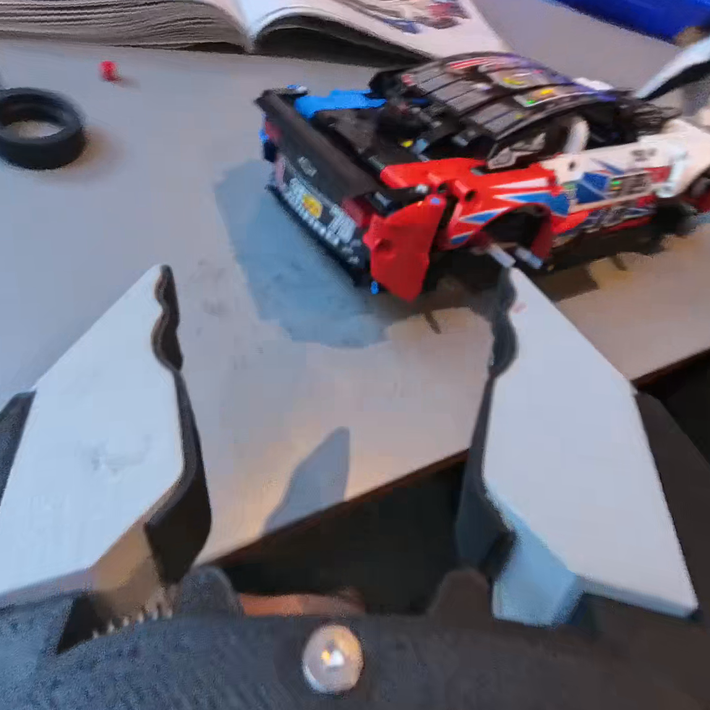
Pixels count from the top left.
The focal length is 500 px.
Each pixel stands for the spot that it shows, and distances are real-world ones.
- how far apart the point at column 480, row 553 and the point at column 44, row 24
- about 335 millimeters
- how far is the point at column 41, row 404 from the point at column 577, row 253 in real life
- about 252 millimeters
- Depth-wise, how much farther is the point at column 86, row 124 than the point at column 480, row 553?
- about 164 millimeters
- Let me know the depth of the point at column 577, row 253.
- about 261 millimeters
